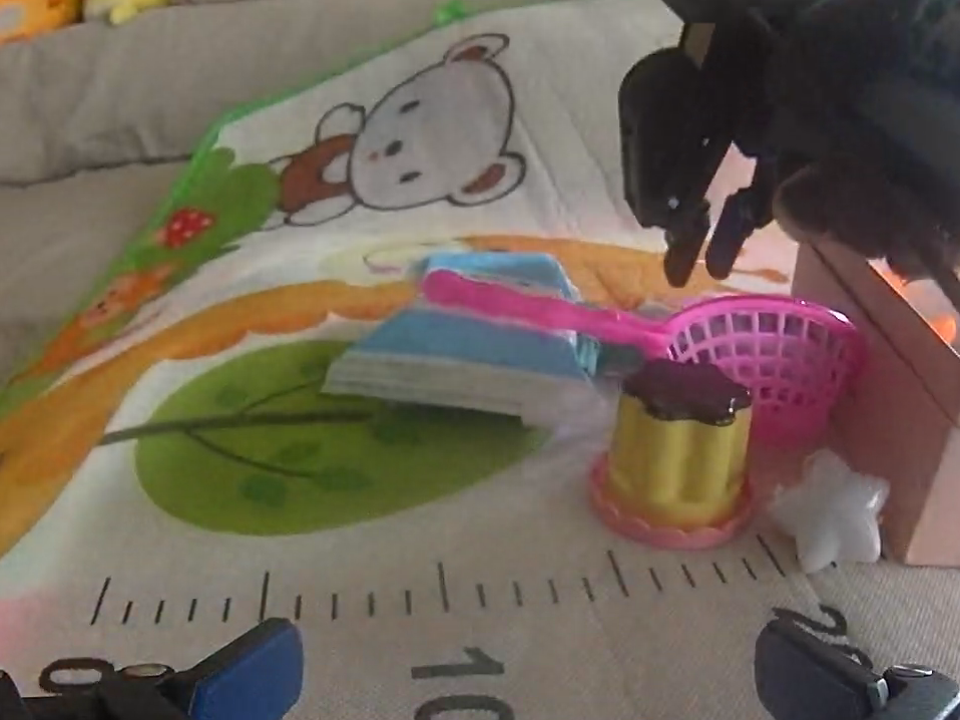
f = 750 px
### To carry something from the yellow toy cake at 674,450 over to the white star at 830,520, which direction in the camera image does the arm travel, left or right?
right

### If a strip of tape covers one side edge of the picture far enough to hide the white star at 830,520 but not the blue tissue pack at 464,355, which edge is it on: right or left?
right

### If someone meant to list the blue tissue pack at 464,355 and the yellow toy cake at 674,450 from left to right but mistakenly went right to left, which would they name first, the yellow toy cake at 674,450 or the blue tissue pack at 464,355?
the yellow toy cake

